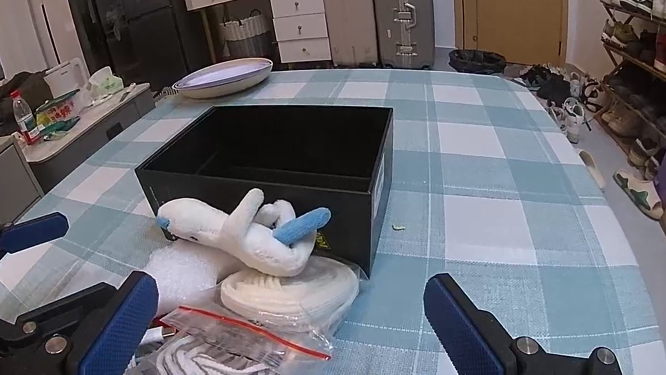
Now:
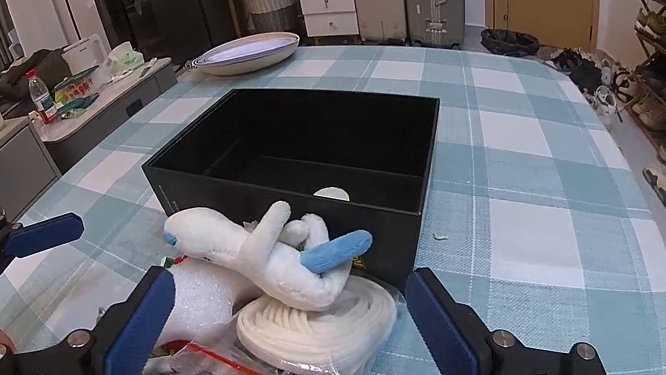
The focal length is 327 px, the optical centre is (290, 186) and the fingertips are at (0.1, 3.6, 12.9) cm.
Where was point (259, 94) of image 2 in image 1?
[238, 110]
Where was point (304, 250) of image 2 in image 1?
[275, 228]
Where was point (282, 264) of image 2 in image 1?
[258, 237]
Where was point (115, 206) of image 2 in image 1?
[105, 214]
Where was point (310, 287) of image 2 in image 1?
[281, 253]
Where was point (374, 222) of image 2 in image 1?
[332, 202]
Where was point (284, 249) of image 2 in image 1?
[259, 227]
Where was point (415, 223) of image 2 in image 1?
[366, 203]
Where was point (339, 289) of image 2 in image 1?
[305, 257]
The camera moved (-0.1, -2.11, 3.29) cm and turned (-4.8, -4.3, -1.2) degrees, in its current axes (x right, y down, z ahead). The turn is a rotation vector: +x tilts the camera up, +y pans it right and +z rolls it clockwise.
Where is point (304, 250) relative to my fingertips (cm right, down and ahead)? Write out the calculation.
Match in image 1: (275, 228)
Lens distortion: small
Corrected for the turn = (275, 228) rotated by (4.8, 4.3, 1.2) degrees = (299, 200)
Disparity in y = 200 - 250 = -50 px
Pixels from centre = 200 - 186 = 14 px
Depth = (focal length * move down - pixels from centre * move ahead) / disparity = (327 * (-2.11) - 14 * 3.29) / (-50) = (-689.97 - 46.06) / (-50) = -736.03 / (-50) = 14.7 cm
Right of the camera = (x - centre x) * depth / focal length = (304 - 290) * 14.7 / 327 = 0.6 cm
Down from the camera = (y - centre y) * depth / focal length = (250 - 186) * 14.7 / 327 = 2.9 cm
From the fingertips = (right, down, depth) - fingertips = (0.6, 2.9, 14.7) - (0.1, 3.6, 12.9) = (0.5, -0.7, 1.8) cm
Between the fingers? no
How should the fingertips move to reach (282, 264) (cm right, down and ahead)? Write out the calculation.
Match in image 1: (258, 237)
Lens distortion: small
Corrected for the turn = (258, 237) rotated by (4.8, 4.3, 1.2) degrees = (282, 209)
Disparity in y = 209 - 264 = -55 px
Pixels from centre = 209 - 186 = 23 px
Depth = (focal length * move down - pixels from centre * move ahead) / disparity = (327 * (-2.11) - 23 * 3.29) / (-55) = (-689.97 - 75.67) / (-55) = -765.64 / (-55) = 13.9 cm
Right of the camera = (x - centre x) * depth / focal length = (282 - 290) * 13.9 / 327 = -0.3 cm
Down from the camera = (y - centre y) * depth / focal length = (264 - 186) * 13.9 / 327 = 3.3 cm
From the fingertips = (right, down, depth) - fingertips = (-0.3, 3.3, 13.9) - (0.1, 3.6, 12.9) = (-0.4, -0.3, 1.0) cm
Between the fingers? maybe
